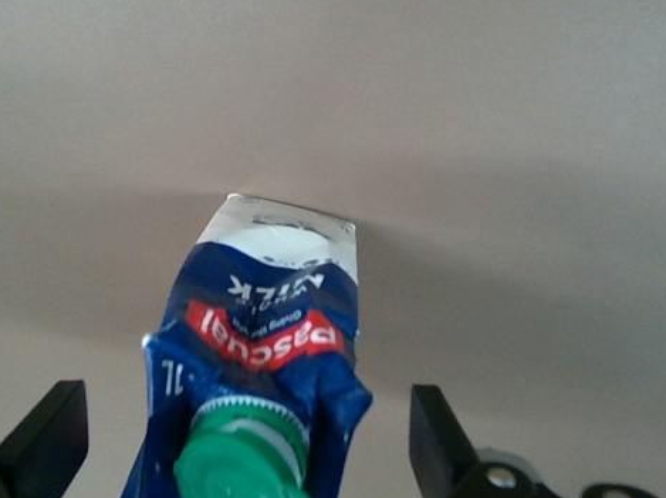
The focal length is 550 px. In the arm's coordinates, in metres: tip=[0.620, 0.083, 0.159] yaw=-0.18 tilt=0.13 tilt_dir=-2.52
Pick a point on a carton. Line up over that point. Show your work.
Carton: at (259, 353)
Where the gripper would land: (254, 397)
Gap right in the picture ≈ 0.001 m
Gap up in the picture ≈ 0.011 m
Picture right, in the arm's axes = (cos(yaw), sin(yaw)) = (cos(-0.18), sin(-0.18)) = (0.984, -0.179)
Picture up, in the arm's axes = (-sin(yaw), cos(yaw)) = (0.179, 0.984)
Move = gap right × picture right + gap up × picture up = 0.001 × (0.984, -0.179) + 0.011 × (0.179, 0.984) = (0.003, 0.011) m
Target = tip + move = (0.620, 0.083) + (0.003, 0.011) = (0.623, 0.094) m
Distance to move = √(0.003² + 0.011²) = 0.011 m
Lined up before moving (within 0.02 m)? 0.011 < 0.02, so yes
